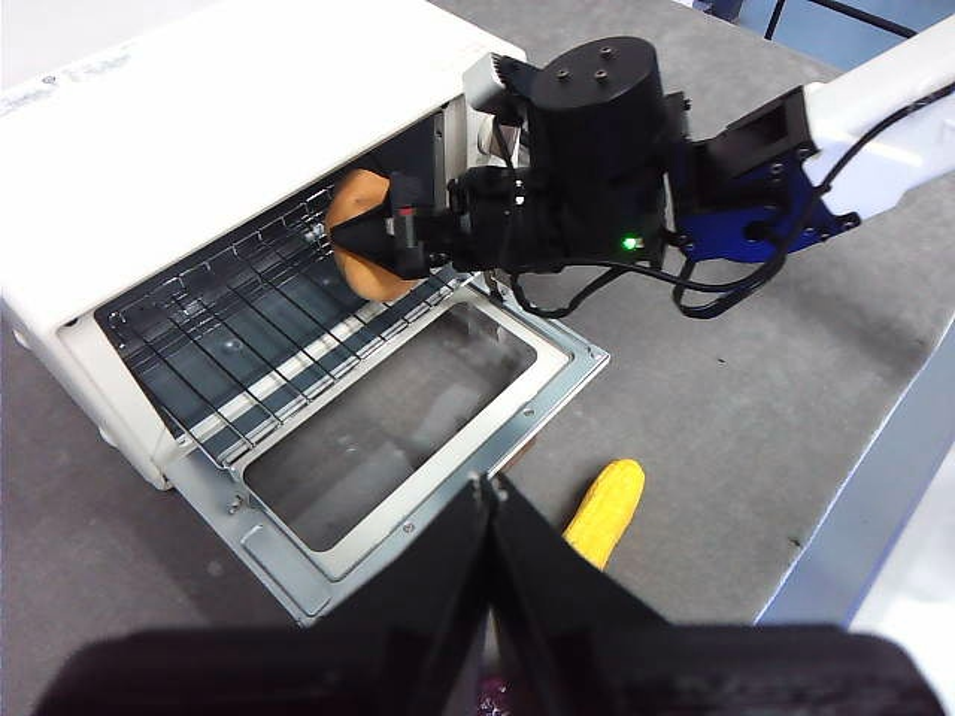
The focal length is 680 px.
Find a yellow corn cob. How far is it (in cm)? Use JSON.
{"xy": [605, 513], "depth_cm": 45.9}
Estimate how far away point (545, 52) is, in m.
0.902
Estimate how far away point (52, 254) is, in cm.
35.3
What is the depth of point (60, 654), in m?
0.428
